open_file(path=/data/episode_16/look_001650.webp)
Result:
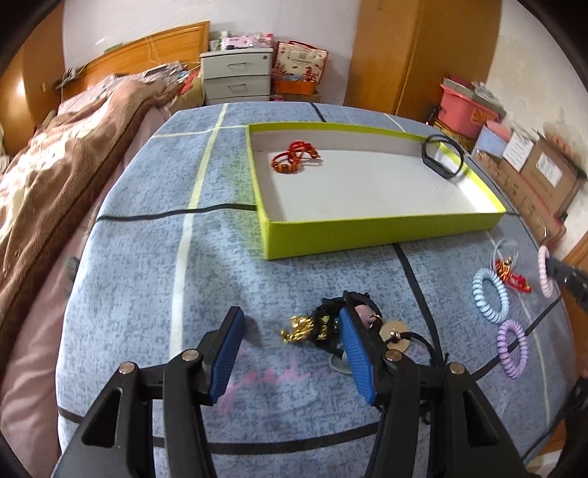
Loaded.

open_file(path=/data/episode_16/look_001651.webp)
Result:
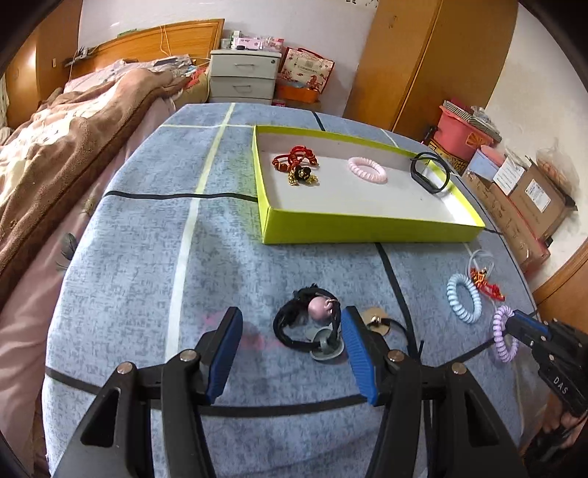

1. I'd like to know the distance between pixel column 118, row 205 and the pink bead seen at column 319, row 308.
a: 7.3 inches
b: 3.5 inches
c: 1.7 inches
a
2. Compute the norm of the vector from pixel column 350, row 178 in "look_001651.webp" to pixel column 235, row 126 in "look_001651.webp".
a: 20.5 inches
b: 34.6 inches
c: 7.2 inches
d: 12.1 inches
c
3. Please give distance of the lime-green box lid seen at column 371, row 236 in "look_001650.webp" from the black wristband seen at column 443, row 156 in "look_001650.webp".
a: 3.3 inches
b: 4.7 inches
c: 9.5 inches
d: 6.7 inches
c
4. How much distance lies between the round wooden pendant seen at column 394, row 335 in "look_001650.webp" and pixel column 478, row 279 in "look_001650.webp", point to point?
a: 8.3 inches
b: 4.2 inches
b
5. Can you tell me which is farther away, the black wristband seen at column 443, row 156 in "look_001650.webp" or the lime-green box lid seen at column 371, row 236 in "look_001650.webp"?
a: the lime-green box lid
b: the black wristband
b
